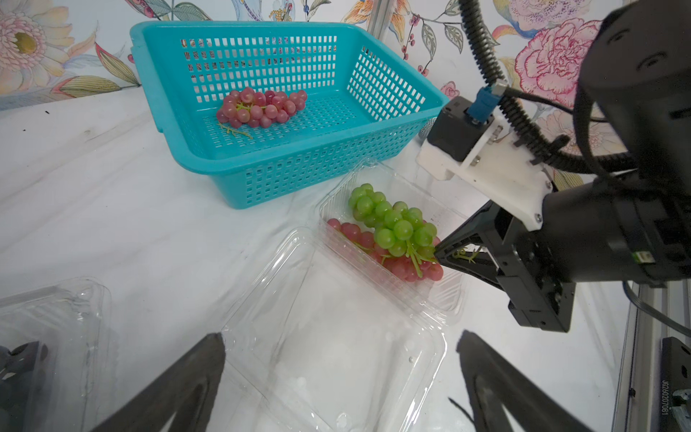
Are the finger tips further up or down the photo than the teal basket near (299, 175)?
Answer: down
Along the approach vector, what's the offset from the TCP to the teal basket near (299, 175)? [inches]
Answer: approximately 8.4 in
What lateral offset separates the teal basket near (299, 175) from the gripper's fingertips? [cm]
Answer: left: 5.1 cm
